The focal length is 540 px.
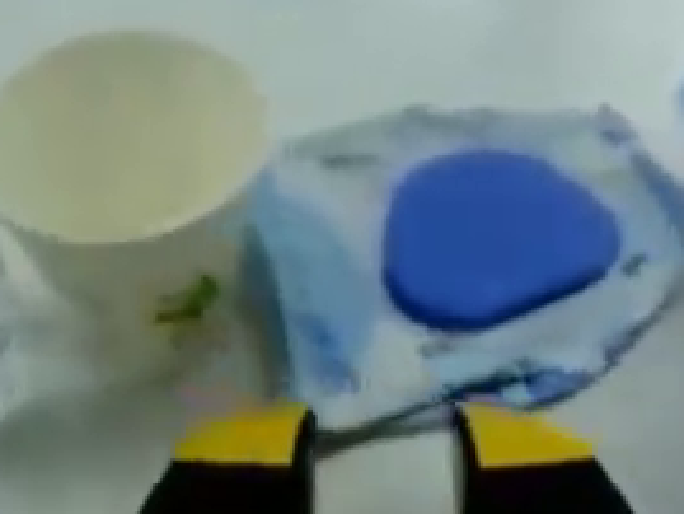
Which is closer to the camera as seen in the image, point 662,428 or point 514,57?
point 662,428

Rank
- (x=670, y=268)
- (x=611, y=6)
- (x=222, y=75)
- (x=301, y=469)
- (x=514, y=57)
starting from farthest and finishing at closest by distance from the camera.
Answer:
(x=611, y=6), (x=514, y=57), (x=670, y=268), (x=222, y=75), (x=301, y=469)

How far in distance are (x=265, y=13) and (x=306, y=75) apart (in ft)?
0.213

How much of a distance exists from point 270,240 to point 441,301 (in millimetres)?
59

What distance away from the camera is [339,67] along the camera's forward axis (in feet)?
0.884

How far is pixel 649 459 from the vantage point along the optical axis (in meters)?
0.163

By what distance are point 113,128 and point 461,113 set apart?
160 millimetres

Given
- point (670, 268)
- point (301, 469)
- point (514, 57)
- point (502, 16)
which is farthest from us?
point (502, 16)

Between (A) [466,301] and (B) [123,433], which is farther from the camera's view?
(A) [466,301]

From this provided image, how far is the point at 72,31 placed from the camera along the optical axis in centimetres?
25.3

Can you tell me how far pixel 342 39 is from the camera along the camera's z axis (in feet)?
0.942

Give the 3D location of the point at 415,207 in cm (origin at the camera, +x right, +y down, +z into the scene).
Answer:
(2.7, -1.8, 19.8)

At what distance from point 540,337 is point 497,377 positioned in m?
0.028

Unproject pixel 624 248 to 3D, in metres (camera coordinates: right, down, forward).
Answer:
(0.122, -0.001, 0.213)

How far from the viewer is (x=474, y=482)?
0.296 feet

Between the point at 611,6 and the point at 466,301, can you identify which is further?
the point at 611,6

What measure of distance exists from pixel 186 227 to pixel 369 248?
0.317ft

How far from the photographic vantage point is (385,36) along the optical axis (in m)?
0.297

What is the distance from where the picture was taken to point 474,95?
276mm

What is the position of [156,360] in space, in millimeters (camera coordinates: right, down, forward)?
(-54, 31, 150)

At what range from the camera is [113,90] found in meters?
0.125

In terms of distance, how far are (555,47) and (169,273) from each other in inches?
12.72

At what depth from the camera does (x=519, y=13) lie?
355mm
